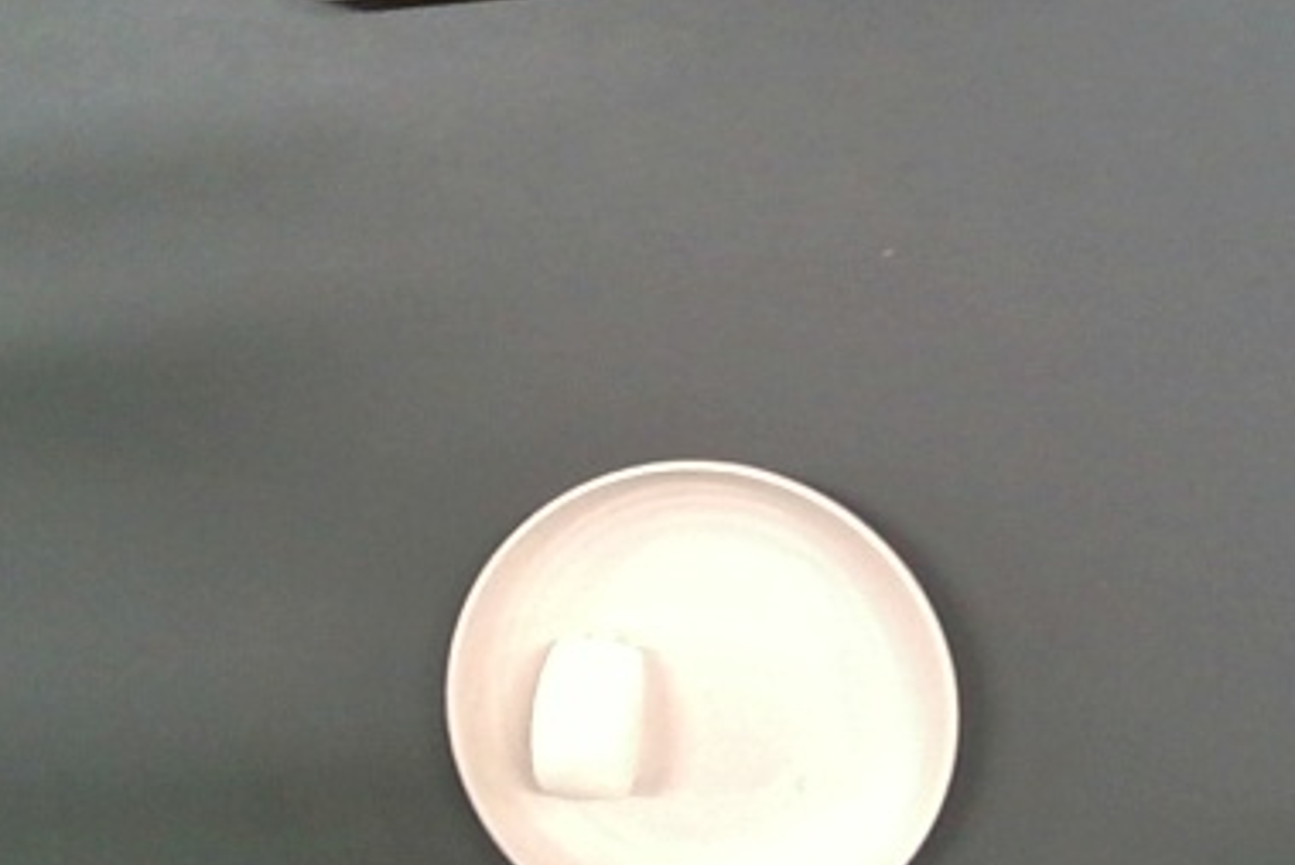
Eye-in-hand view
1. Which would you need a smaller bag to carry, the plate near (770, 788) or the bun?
the bun
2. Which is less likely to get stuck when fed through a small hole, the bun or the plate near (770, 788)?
the bun
